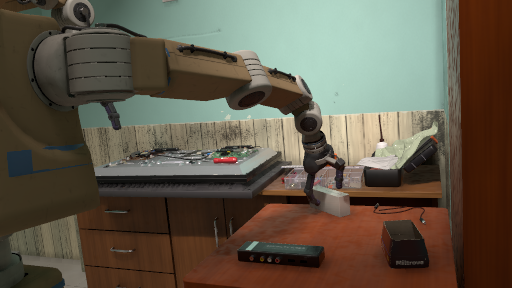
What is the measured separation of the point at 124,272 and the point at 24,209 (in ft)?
4.668

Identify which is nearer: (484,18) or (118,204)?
(484,18)

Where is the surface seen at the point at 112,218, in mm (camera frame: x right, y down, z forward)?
(-611, 317, 1873)

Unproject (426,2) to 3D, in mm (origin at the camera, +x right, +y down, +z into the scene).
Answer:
(636, -528, 1641)

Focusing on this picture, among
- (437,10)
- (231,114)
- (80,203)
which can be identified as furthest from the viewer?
(231,114)

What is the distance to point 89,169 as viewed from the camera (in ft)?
2.275

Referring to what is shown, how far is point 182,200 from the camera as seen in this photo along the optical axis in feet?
5.666

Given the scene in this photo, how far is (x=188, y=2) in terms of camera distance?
6.536 ft

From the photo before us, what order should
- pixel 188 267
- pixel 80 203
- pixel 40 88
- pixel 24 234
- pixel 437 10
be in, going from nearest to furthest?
pixel 40 88, pixel 80 203, pixel 437 10, pixel 188 267, pixel 24 234

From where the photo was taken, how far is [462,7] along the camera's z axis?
2.358 feet

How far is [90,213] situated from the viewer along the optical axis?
75.33 inches

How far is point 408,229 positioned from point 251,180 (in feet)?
2.524

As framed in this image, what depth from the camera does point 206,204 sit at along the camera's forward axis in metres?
1.690

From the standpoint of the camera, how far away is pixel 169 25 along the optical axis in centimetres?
204.7

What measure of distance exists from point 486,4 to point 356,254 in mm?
506

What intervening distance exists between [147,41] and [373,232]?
65.2 centimetres

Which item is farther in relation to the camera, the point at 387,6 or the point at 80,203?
the point at 387,6

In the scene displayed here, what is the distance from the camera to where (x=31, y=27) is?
0.613 meters

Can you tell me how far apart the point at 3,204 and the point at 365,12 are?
1.510m

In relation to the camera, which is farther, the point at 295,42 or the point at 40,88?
the point at 295,42

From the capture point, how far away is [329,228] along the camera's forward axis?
3.406 ft

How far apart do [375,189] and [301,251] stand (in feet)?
2.185

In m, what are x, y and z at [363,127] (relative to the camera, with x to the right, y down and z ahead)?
(0.441, -0.068, 1.802)
